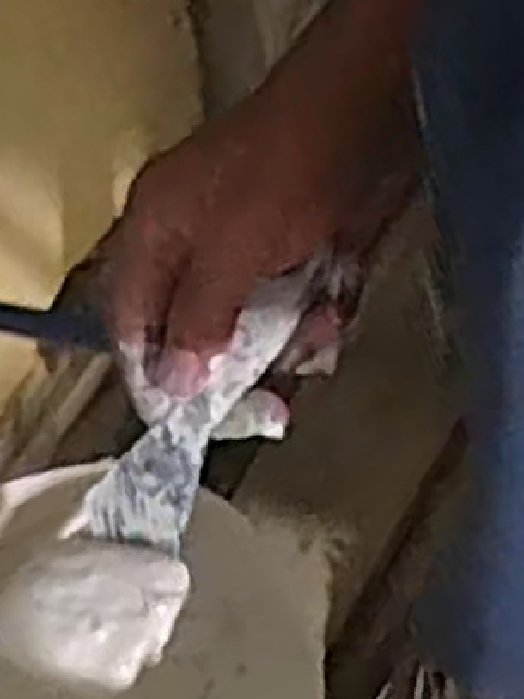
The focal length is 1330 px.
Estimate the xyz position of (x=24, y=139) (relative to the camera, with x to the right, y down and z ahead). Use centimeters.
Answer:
(-20.6, -18.0, 121.2)

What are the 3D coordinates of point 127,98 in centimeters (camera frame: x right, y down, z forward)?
(-13.1, -24.4, 136.7)

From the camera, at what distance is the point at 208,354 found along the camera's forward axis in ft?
1.503

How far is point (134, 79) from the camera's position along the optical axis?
1.364m

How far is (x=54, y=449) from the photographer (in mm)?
1547

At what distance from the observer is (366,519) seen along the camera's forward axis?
559mm

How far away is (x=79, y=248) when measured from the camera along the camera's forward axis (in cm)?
141.1

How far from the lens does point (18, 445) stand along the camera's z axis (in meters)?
1.477

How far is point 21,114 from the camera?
3.908 feet

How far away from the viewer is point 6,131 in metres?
1.182

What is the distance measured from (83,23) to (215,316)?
819mm

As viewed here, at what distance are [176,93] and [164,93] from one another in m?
0.024

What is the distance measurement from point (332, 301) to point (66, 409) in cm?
110.6

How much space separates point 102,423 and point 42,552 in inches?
45.86

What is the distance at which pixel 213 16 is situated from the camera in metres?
1.376

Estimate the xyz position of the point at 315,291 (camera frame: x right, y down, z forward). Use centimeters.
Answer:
(1.9, -2.0, 48.5)

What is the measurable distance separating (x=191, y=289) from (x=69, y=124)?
2.767ft
